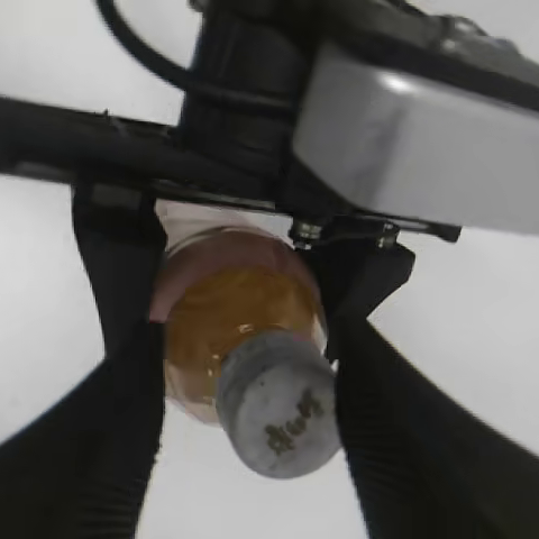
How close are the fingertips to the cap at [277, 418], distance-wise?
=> 1.2 centimeters, roughly.
